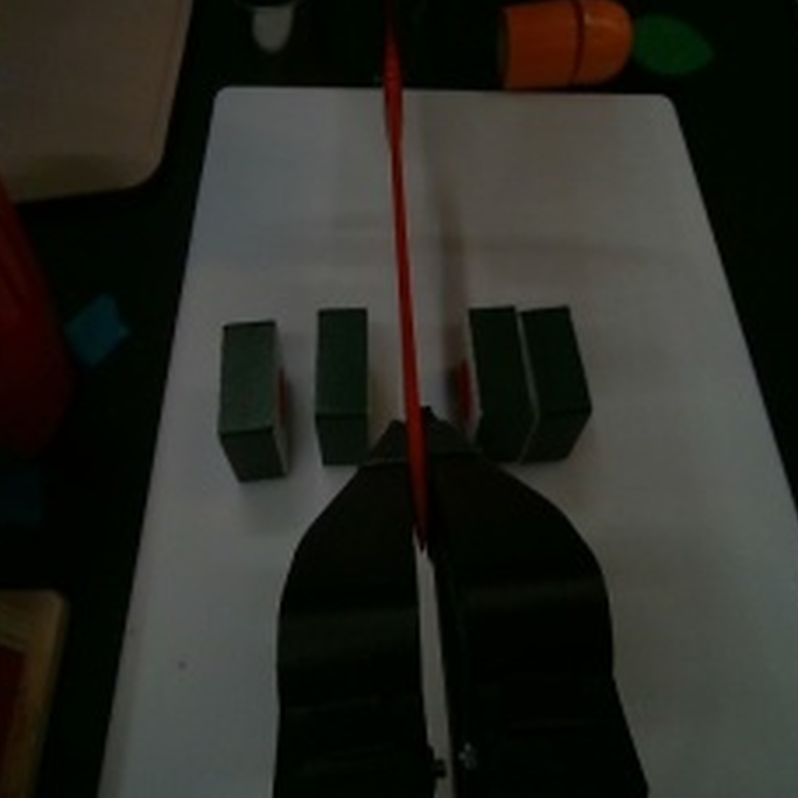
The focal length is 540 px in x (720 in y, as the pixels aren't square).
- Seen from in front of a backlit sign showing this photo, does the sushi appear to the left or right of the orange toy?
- left
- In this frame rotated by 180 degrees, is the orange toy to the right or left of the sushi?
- left
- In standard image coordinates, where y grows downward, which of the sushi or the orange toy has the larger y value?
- the sushi
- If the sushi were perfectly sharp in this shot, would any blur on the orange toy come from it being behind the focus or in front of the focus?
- behind the focus
